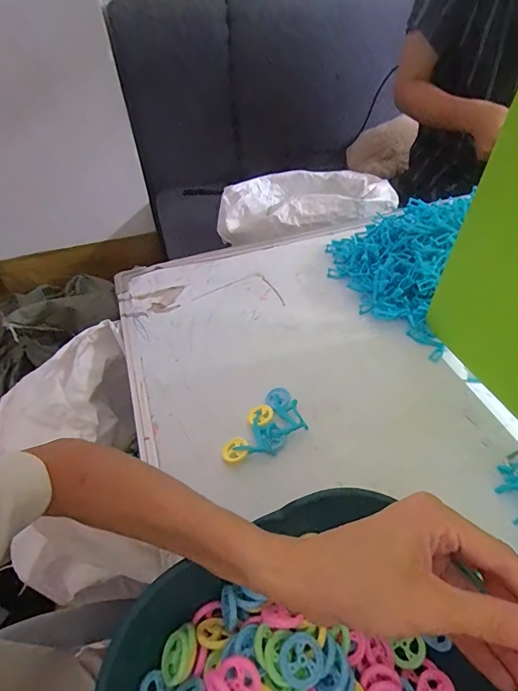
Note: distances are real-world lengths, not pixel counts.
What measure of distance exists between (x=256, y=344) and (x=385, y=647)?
33.6 cm

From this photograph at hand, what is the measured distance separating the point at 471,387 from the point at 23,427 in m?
0.518

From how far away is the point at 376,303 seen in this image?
549 mm

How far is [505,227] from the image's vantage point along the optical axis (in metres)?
0.721

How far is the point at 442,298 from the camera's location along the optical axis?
2.564 feet

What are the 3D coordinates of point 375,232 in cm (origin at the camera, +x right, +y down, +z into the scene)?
(17.9, -17.4, 60.7)

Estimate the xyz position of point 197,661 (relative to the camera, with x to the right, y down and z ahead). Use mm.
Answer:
(-42, 219, 274)

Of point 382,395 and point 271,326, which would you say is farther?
point 271,326

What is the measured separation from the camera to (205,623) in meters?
0.295

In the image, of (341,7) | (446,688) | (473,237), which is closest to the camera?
(446,688)

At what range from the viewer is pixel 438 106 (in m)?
0.950

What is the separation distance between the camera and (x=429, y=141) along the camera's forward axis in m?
1.023

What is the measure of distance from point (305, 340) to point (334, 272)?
5.41 inches

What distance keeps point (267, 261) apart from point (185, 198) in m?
0.679

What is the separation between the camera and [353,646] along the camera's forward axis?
28.7cm

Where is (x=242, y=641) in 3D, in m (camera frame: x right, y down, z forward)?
(-0.012, 0.204, 0.272)

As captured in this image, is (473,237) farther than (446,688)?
Yes

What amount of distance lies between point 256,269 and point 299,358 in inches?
7.50

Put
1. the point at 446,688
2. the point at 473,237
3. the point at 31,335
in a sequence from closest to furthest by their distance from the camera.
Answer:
the point at 446,688
the point at 473,237
the point at 31,335

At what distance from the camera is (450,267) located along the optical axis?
75.5cm

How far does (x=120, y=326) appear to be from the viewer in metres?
0.549

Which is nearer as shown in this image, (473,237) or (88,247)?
(473,237)

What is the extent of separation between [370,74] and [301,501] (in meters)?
1.642
